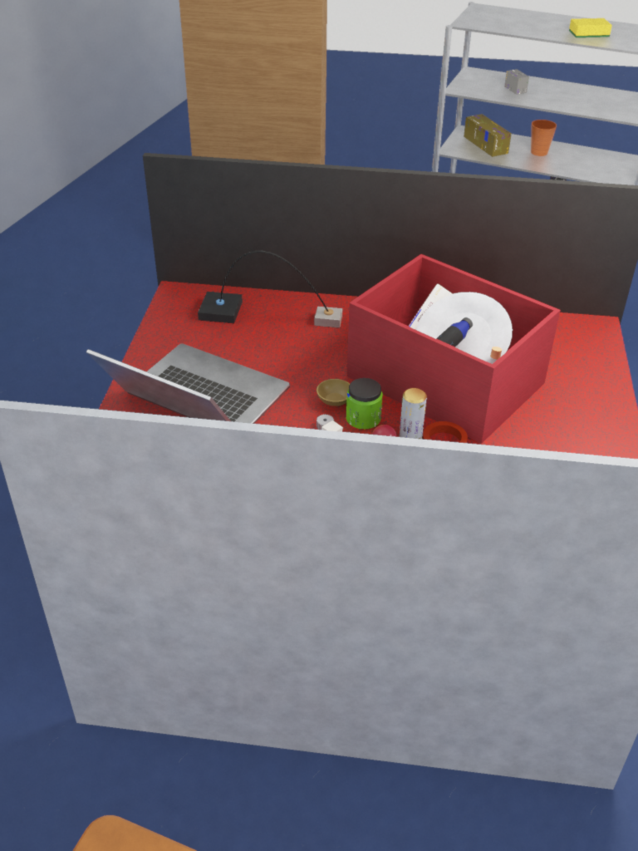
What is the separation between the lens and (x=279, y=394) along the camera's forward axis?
7.426ft

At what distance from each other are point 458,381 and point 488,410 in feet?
0.310

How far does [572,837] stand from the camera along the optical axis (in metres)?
2.109

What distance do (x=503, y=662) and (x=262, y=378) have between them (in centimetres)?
89.4

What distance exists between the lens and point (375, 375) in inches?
89.25

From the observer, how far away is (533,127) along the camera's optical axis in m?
3.257

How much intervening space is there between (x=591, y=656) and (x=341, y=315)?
3.677 feet

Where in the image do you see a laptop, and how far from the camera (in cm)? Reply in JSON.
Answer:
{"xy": [203, 376], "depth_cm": 231.5}

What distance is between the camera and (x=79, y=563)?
6.238ft

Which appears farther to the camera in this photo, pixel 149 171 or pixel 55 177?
pixel 55 177

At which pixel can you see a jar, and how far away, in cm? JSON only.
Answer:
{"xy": [364, 403], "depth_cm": 212.9}

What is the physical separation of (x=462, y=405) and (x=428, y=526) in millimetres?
502

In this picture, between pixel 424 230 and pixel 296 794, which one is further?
pixel 424 230

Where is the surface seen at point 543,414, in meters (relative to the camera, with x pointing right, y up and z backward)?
(0.545, 0.027, -2.234)

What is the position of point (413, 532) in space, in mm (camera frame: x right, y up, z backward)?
(175, -199, -1715)

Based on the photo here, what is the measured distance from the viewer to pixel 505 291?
2.246m

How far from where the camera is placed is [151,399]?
222.0 centimetres

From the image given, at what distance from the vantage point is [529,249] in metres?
2.460

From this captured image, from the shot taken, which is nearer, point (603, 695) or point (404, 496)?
point (404, 496)
